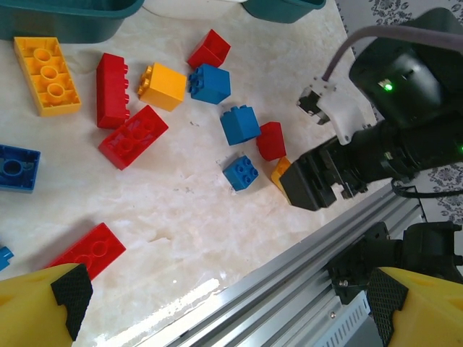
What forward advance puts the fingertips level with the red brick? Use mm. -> 110 millimetres
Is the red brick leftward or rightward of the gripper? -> Left
